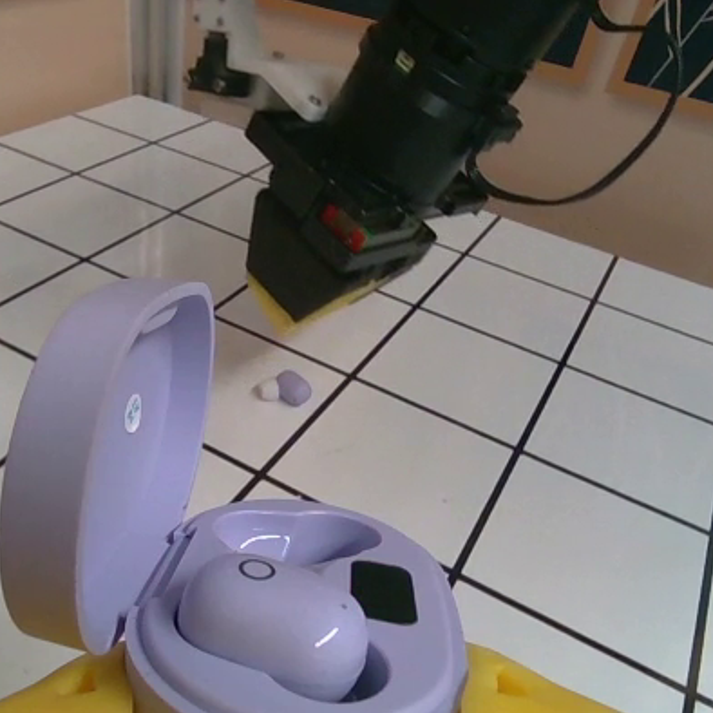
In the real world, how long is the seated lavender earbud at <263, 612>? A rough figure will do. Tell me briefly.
2 cm.
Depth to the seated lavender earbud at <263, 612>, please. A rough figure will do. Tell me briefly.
It's 8 cm away.
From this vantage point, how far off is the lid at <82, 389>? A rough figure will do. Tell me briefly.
I'd say 8 cm.
